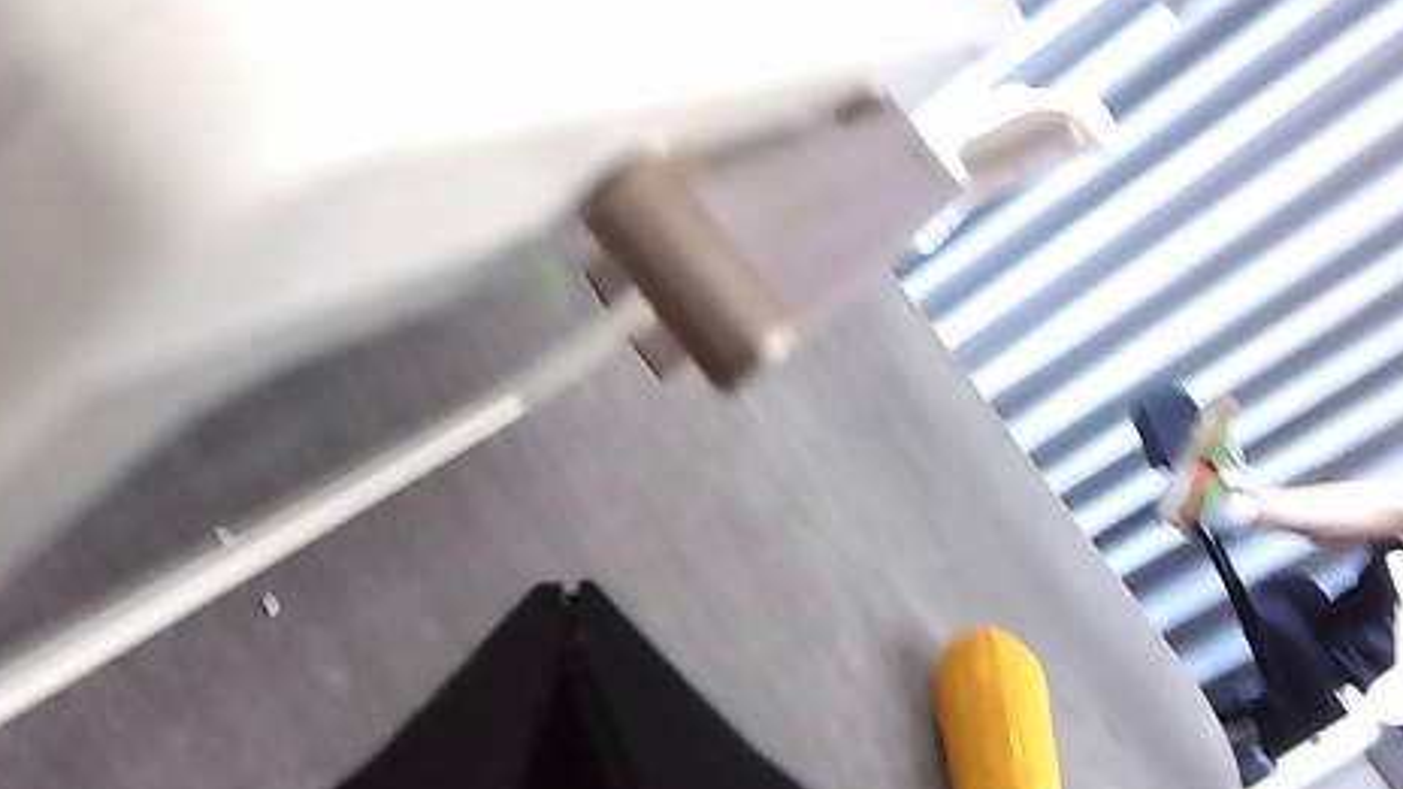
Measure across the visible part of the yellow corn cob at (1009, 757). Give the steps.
True size ≈ 4.0 cm
Opposite edges: (951, 766), (1053, 752)
Size in the image = √((1053 − 951)² + (766 − 752)²) = 103 px
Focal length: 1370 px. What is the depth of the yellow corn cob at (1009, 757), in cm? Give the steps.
Distance from the camera = focal length × true size / size in the image = 1370 × 4.0 / 103 = 53.2 cm
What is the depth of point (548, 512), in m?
0.46
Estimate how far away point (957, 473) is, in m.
0.79
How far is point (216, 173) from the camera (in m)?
0.08
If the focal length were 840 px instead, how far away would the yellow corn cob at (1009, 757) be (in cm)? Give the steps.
Distance from the camera = focal length × true size / size in the image = 840 × 4.0 / 103 = 32.6 cm
